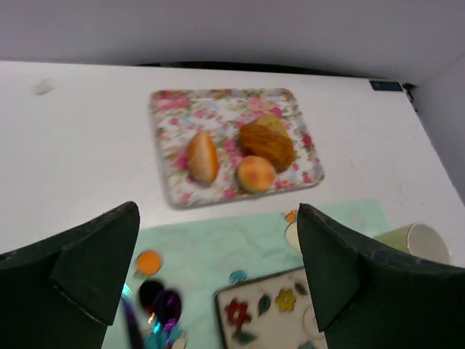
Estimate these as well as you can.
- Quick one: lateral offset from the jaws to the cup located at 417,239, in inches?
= 11.2 right
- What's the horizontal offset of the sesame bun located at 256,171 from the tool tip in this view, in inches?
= 2.0 right
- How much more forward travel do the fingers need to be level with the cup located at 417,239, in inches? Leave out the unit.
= 4.4
